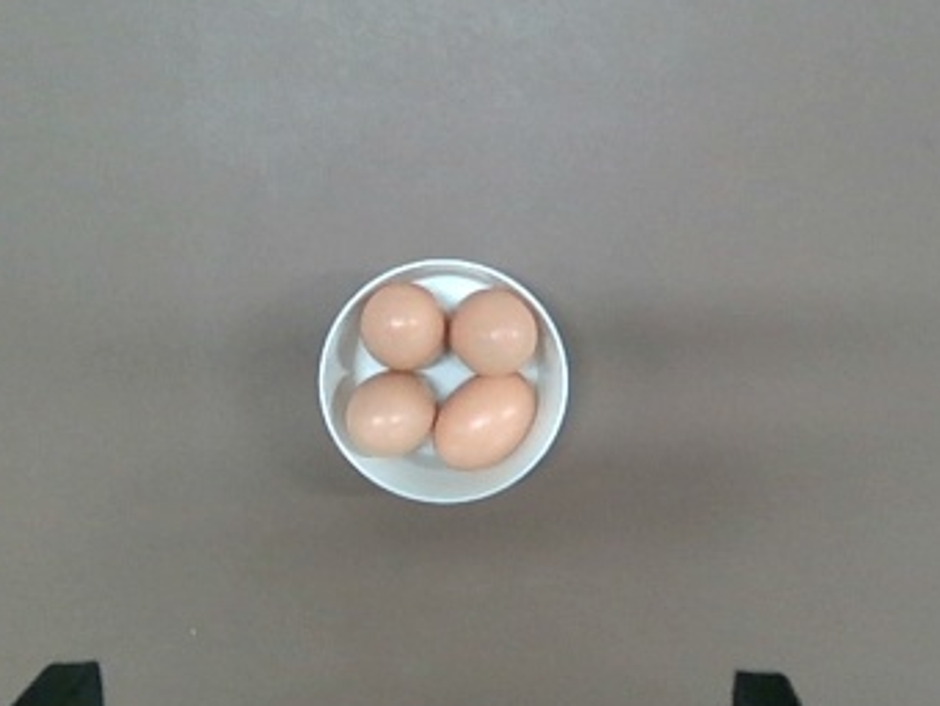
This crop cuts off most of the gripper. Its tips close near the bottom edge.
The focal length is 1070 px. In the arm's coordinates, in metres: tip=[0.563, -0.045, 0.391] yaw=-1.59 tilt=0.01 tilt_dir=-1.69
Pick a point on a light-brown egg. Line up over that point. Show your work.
Light-brown egg: pixel (494, 335)
Spot straight below the gripper: (460, 345)
Gap right in the image: about 0.017 m
Gap up in the image: about 0.005 m
Image right, in the arm's axes = (cos(yaw), sin(yaw)) = (cos(-1.59), sin(-1.59)) = (-0.019, -1.000)
Image up, in the arm's axes = (-sin(yaw), cos(yaw)) = (1.000, -0.019)
Move = gap right * image right + gap up * image up = 0.017 * (-0.019, -1.000) + 0.005 * (1.000, -0.019) = (0.005, -0.017) m
New position = tip + move = (0.563, -0.045) + (0.005, -0.017) = (0.568, -0.062) m
Length of the move = sqrt(0.005^2 + (-0.017)^2) = 0.018 m
Lined up before moving (within 0.02 m)? 0.018 < 0.02, so yes
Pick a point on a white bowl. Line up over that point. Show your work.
White bowl: pixel (420, 478)
Spot straight below the gripper: (460, 345)
Gap right in the image: about -0.021 m
Gap up in the image: about -0.067 m
Image right, in the arm's axes = (cos(yaw), sin(yaw)) = (cos(-1.59), sin(-1.59)) = (-0.019, -1.000)
Image up, in the arm's axes = (-sin(yaw), cos(yaw)) = (1.000, -0.019)
Move = gap right * image right + gap up * image up = -0.021 * (-0.019, -1.000) + (-0.067) * (1.000, -0.019) = (-0.067, 0.022) m
New position = tip + move = (0.563, -0.045) + (-0.067, 0.022) = (0.496, -0.023) m
Length of the move = sqrt((-0.067)^2 + 0.022^2) = 0.071 m
Lined up before moving (within 0.02 m)? 0.071 >= 0.02, so no
